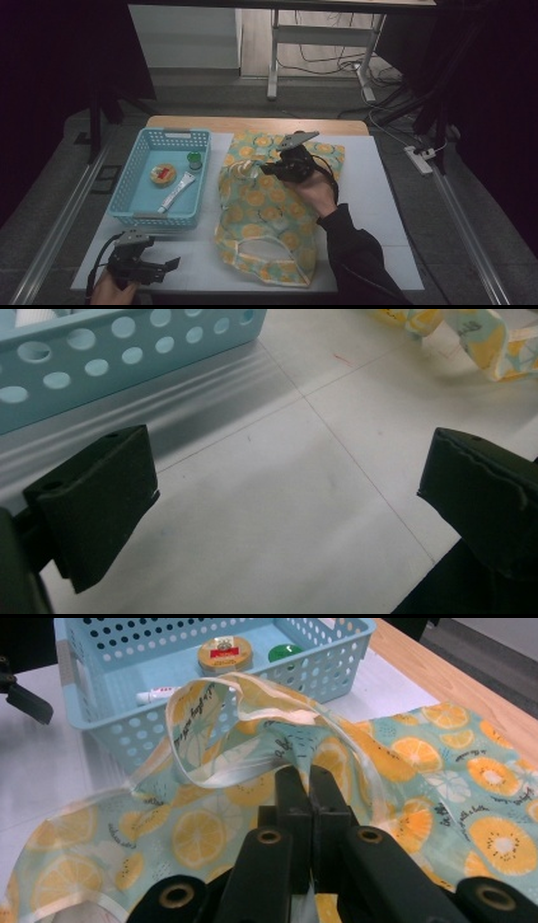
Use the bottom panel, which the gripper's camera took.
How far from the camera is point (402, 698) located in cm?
34.8

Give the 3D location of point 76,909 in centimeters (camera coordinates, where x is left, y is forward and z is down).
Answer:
(14.6, 22.2, 10.6)

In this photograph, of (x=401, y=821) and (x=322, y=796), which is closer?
(x=322, y=796)

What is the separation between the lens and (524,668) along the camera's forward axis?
1.295 metres

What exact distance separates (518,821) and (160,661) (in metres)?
0.440

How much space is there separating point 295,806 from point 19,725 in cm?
40.2

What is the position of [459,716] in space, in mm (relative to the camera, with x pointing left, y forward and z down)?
(-206, 312, -59)

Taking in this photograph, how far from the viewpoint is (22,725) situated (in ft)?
1.134

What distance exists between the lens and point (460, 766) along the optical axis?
0.911 feet

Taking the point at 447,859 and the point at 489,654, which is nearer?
the point at 447,859

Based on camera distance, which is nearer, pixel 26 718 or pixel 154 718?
pixel 154 718

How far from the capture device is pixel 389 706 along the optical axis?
0.340m

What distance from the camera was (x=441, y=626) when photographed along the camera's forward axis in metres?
1.552

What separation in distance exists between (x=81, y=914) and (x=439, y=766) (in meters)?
0.330

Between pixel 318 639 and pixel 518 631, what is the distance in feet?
4.737

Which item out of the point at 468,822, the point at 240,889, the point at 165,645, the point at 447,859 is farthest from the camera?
the point at 165,645

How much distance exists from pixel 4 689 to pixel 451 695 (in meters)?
0.499

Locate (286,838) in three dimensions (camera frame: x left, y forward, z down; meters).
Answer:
(-0.004, 0.071, 0.017)

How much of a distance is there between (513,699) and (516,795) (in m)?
1.314

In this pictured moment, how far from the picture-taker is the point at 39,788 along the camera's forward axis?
29.3cm

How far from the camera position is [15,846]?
0.844ft

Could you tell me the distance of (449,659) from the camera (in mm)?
1411

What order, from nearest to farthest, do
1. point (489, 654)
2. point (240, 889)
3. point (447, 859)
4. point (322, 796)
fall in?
point (240, 889) < point (322, 796) < point (447, 859) < point (489, 654)
